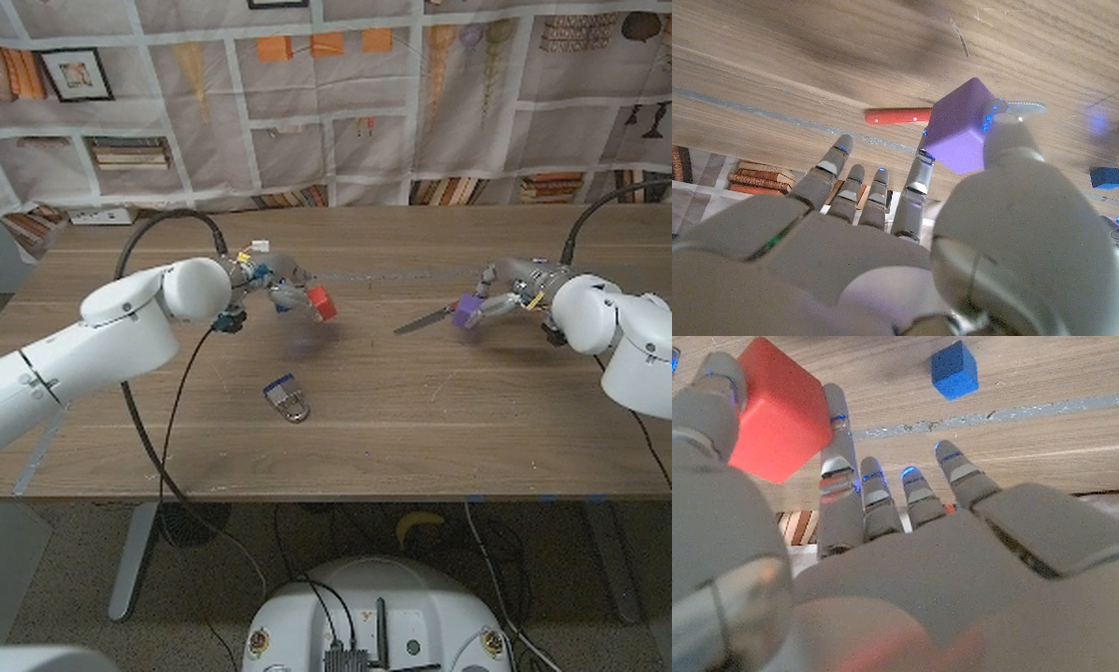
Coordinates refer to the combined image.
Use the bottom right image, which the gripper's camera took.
The distance separating the blue cube at (952,368) and the red block at (774,413) is roughly 5.4 inches.
The nearer to the camera, of the red block at (774,413) and the blue cube at (952,368), is the red block.
The real width of the blue cube at (952,368) is roughly 1.3 inches.
